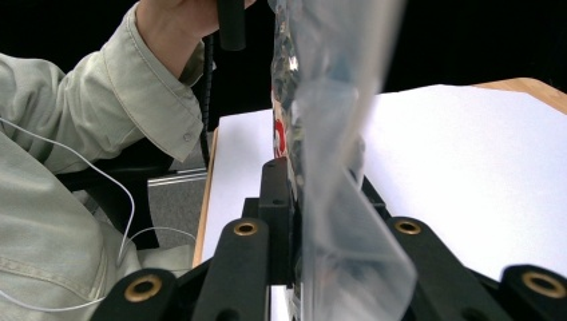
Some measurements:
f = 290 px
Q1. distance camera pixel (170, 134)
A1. 37.8 centimetres

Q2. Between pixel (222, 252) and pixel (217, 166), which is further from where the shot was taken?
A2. Pixel (217, 166)

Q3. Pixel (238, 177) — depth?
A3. 38.1 centimetres

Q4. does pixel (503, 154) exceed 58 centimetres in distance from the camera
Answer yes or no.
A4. No

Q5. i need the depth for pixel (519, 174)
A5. 33.3 centimetres

